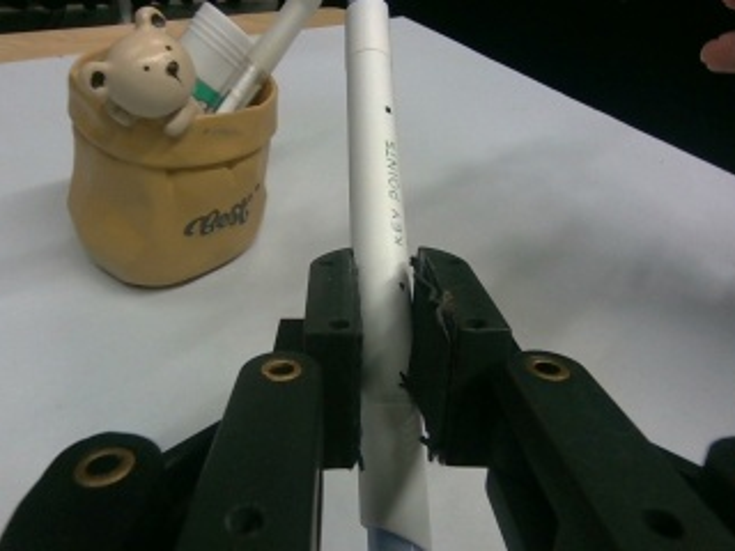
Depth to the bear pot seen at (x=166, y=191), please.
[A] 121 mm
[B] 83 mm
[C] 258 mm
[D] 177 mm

[D] 177 mm

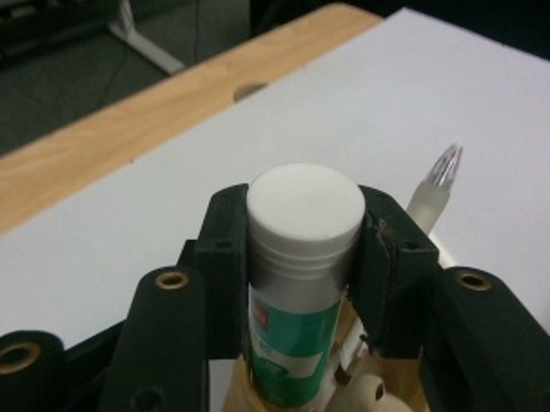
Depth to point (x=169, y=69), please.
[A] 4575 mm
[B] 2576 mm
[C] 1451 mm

[C] 1451 mm

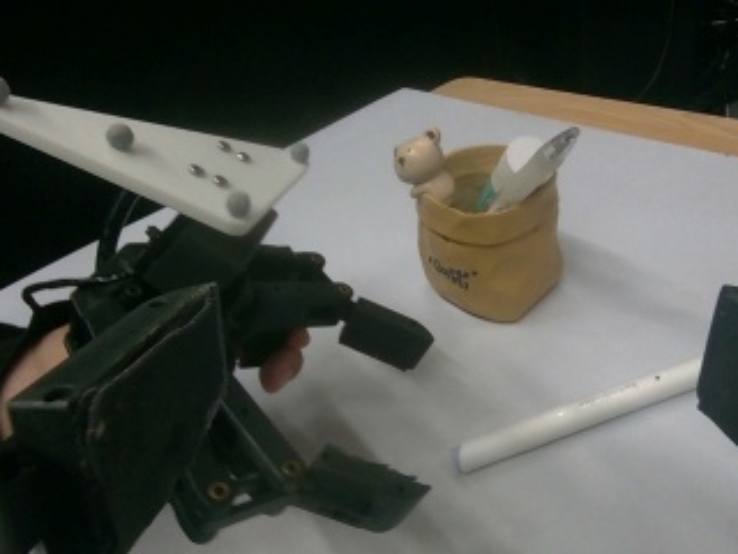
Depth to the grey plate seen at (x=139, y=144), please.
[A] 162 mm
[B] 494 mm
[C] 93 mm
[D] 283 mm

[A] 162 mm

